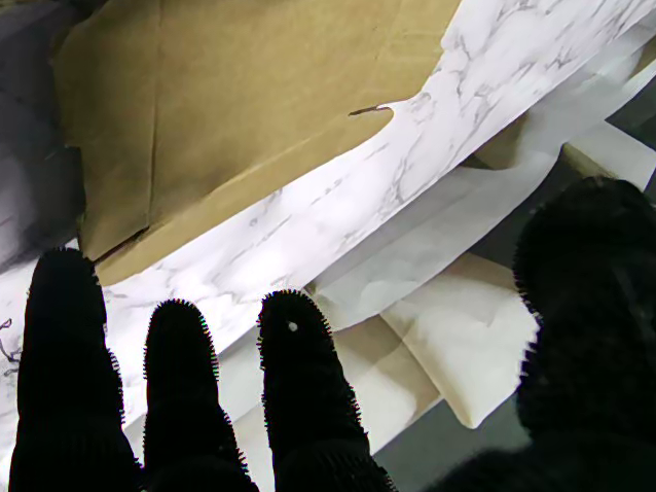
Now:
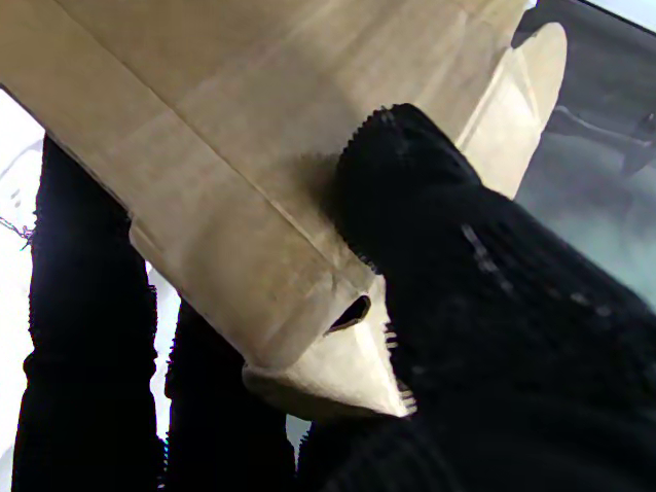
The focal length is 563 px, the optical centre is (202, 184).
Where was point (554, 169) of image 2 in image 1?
out of view
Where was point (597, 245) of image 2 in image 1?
out of view
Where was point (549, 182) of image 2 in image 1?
out of view
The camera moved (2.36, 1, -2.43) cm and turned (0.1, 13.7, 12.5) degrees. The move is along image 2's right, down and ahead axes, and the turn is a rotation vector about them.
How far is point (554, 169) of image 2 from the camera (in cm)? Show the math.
Match in image 1: out of view, so can't triangulate
Depth by eye ≈ 81.2 cm
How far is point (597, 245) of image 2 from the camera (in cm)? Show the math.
Match in image 1: out of view, so can't triangulate
Depth by eye ≈ 73.8 cm
